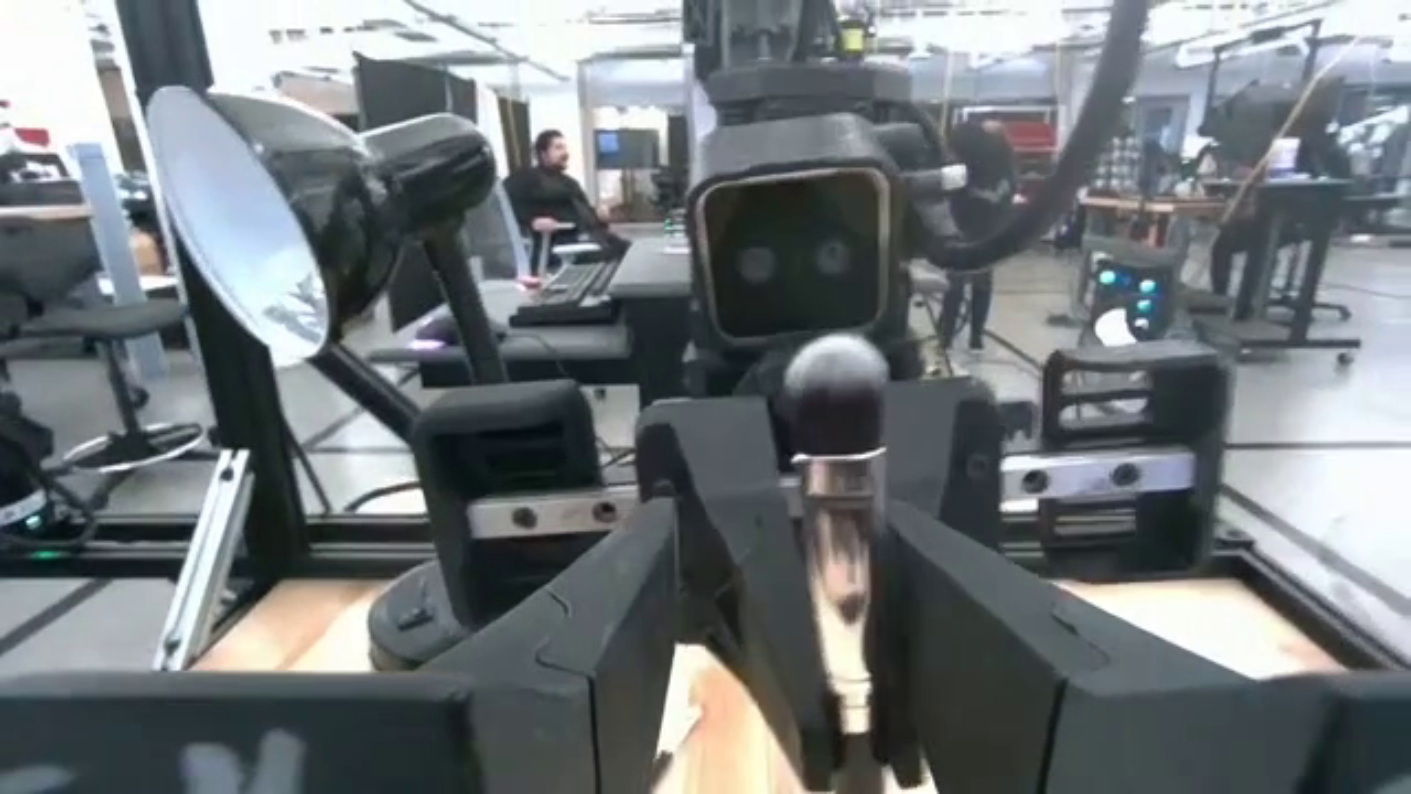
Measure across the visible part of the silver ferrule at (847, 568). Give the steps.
Actual size ~ 3.8 cm
Endpoints: (838, 456), (861, 733)
Size in the image = sqrt((861 - 838)**2 + (733 - 456)**2) = 278 px
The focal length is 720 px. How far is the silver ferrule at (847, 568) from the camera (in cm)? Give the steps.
Distance = focal length * actual size / size in the image = 720 * 3.8 / 278 = 9.8 cm
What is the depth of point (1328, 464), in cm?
266.9
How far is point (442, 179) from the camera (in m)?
0.394
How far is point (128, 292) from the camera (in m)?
3.175
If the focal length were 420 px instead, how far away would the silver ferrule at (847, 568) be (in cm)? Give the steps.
Distance = focal length * actual size / size in the image = 420 * 3.8 / 278 = 5.7 cm
